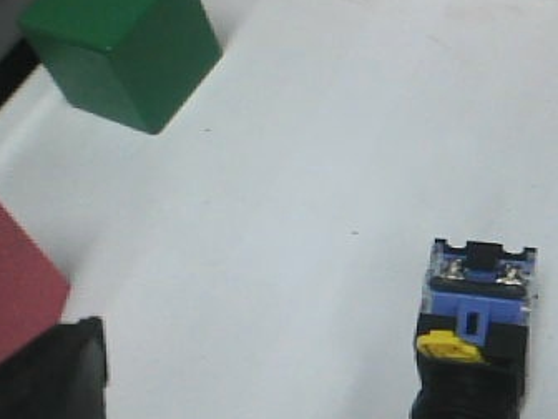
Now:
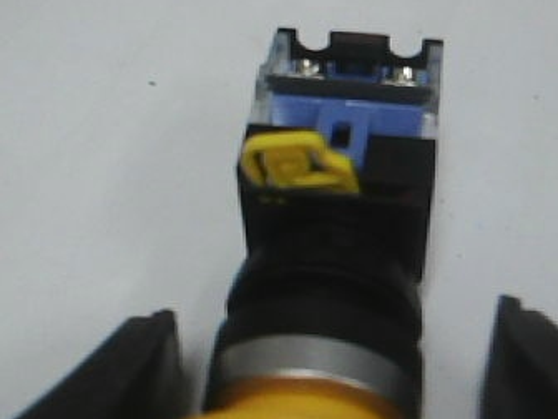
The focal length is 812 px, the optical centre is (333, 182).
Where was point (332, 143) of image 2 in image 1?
[467, 329]
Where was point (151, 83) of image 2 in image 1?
[355, 231]
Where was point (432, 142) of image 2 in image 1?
[525, 326]
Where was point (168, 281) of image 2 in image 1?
[376, 377]
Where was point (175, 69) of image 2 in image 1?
[369, 219]
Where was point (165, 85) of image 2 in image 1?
[363, 232]
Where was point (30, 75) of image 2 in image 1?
[279, 226]
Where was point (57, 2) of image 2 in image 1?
[289, 166]
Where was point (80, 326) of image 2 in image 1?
[328, 407]
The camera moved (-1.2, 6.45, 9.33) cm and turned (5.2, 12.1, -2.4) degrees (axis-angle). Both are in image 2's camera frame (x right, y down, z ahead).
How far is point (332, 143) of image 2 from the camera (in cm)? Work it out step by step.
Same point in image 1: (467, 329)
Lens distortion: small
Without the rotation = (467, 329) rotated by (-5.2, -12.1, 2.4) degrees = (287, 407)
Shift in y = 407 − 143 = 264 px
Pixels from centre = 407 − 182 = 225 px
Depth = (focal length × move down − pixels from centre × move ahead) / shift = (812 × 6.45 − 225 × 9.33) / 264 = (5237.4 − 2099.25) / 264 = 3138.15 / 264 = 11.9 cm
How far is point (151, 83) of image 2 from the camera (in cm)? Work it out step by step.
Same point in image 1: (355, 231)
Lens distortion: small
Without the rotation = (355, 231) rotated by (-5.2, -12.1, 2.4) degrees = (177, 305)
Shift in y = 305 − 83 = 222 px
Pixels from centre = 305 − 182 = 123 px
Depth = (focal length × move down − pixels from centre × move ahead) / shift = (812 × 6.45 − 123 × 9.33) / 222 = (5237.4 − 1147.59) / 222 = 4089.81 / 222 = 18.4 cm
